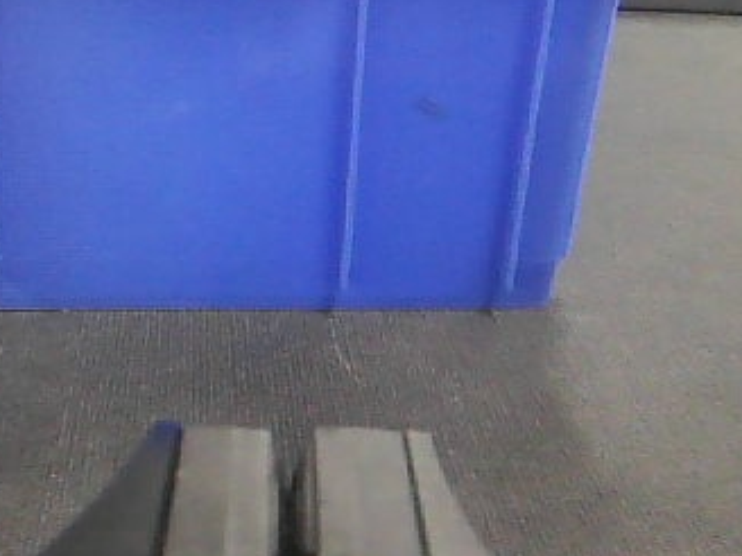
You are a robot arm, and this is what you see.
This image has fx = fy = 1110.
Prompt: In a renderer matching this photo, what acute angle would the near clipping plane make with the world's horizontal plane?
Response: 64°

